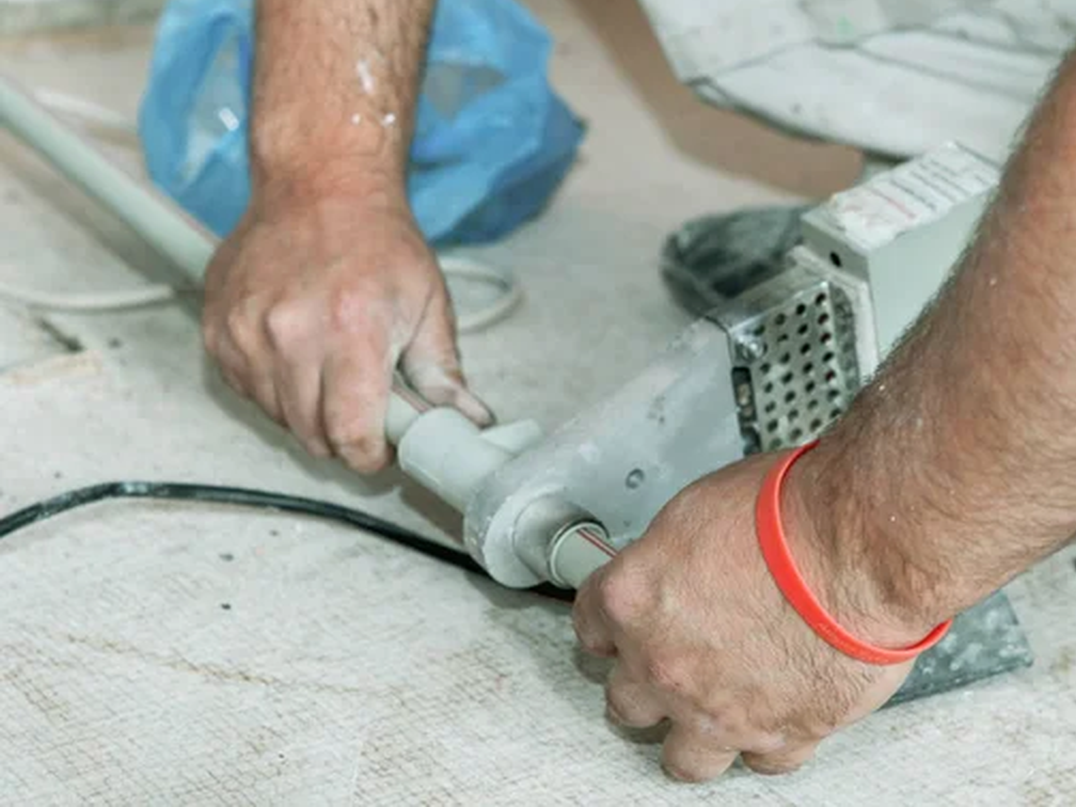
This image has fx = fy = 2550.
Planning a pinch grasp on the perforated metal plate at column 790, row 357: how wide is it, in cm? 4.7 cm
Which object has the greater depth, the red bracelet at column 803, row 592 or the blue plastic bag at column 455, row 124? the blue plastic bag
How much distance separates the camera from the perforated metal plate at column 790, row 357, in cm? 95.3 cm
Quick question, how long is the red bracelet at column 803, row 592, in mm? 67 mm
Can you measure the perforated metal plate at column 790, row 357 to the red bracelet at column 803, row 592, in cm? 16.6 cm
